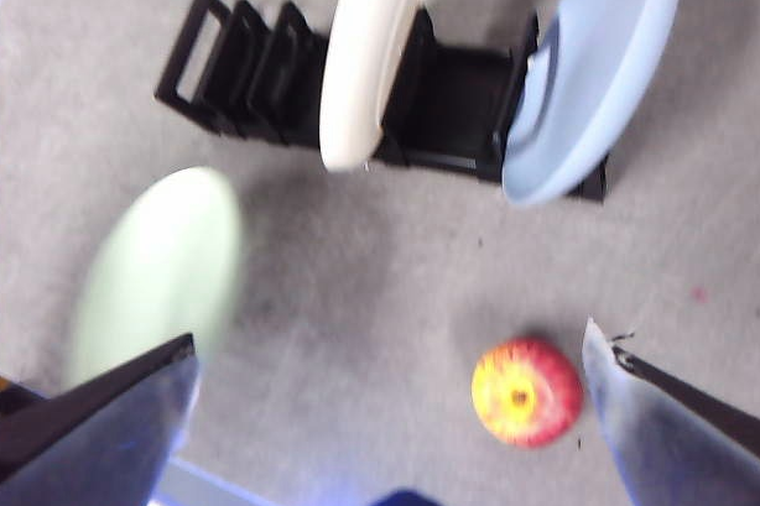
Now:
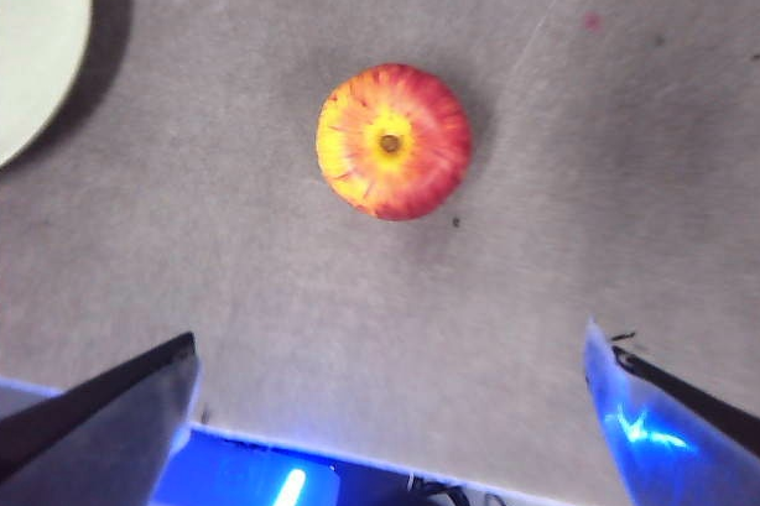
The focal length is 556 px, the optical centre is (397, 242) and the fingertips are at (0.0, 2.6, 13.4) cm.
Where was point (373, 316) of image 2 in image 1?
out of view
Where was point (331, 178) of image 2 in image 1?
[479, 415]
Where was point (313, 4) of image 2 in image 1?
[481, 271]
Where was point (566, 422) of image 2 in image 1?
out of view
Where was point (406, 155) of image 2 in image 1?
[530, 406]
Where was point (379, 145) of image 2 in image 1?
[511, 398]
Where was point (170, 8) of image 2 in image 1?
[389, 271]
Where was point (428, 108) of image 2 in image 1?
[546, 377]
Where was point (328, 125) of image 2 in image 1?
[478, 380]
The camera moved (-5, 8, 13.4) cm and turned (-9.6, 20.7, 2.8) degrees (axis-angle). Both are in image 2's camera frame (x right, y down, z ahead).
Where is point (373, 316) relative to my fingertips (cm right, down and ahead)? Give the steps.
Same point in image 1: out of view, so can't triangulate
Estimated depth ≈ 29.4 cm
Right of the camera = (x - centre x) × depth / focal length = (373 - 397) × 29.4 / 556 = -1.3 cm
Down from the camera = (y - centre y) × depth / focal length = (316 - 242) × 29.4 / 556 = 3.9 cm
From the fingertips = (right, down, depth) - fingertips = (-1.3, 3.9, 29.4) - (0.0, 2.6, 13.4) = (-1.3, 1.3, 16.0) cm
If I closed now, would that point be between the fingertips? no
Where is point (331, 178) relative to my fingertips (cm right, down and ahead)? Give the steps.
Same point in image 1: (479, 415)
Lens distortion: small
Without the rotation = (479, 415) rotated by (9.6, -20.7, -2.8) degrees = (282, 318)
Parallax in y = 318 - 178 = 140 px
Pixels from centre = 318 - 242 = 76 px
Depth = (focal length × move down - pixels from centre × move ahead) / parallax = (556 × 8 - 76 × 13.4) / 140 = (4448 - 1018.4) / 140 = 3429.6 / 140 = 24.5 cm
Right of the camera = (x - centre x) × depth / focal length = (331 - 397) × 24.5 / 556 = -2.9 cm
Down from the camera = (y - centre y) × depth / focal length = (178 - 242) × 24.5 / 556 = -2.8 cm
From the fingertips = (right, down, depth) - fingertips = (-2.9, -2.8, 24.5) - (0.0, 2.6, 13.4) = (-2.9, -5.4, 11.1) cm
If I closed now, would that point be between the fingertips? no
